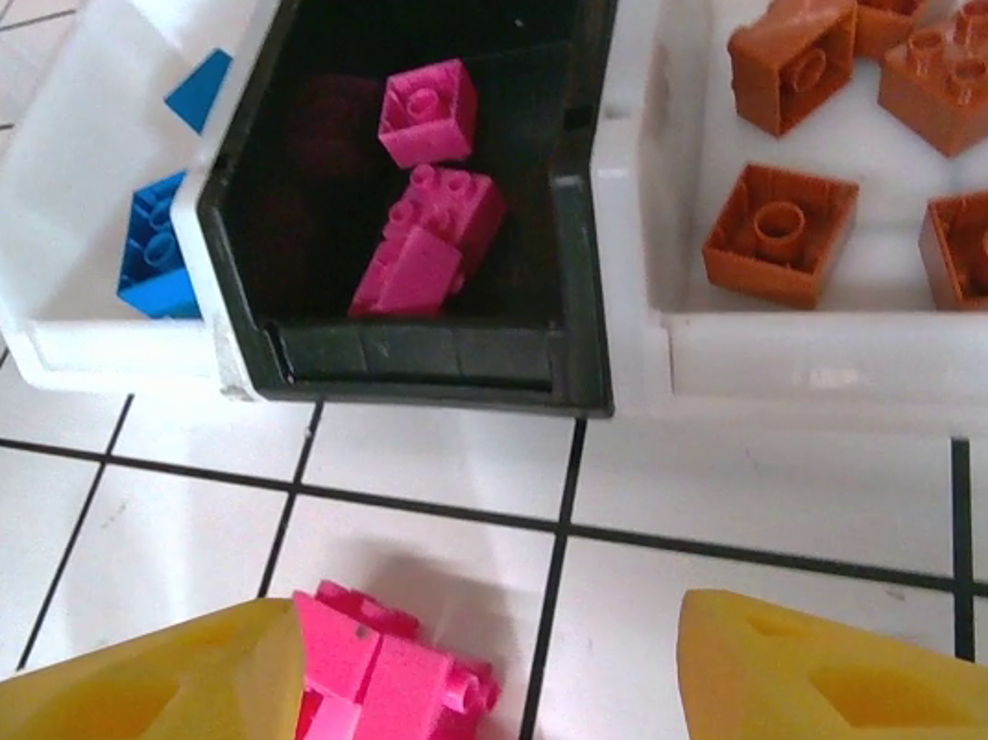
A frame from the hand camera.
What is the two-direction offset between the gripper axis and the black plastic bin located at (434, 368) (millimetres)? Left: 13 mm; down: 23 mm.
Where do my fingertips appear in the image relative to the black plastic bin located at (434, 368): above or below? Below.
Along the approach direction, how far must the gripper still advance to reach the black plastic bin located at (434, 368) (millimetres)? 121 mm.
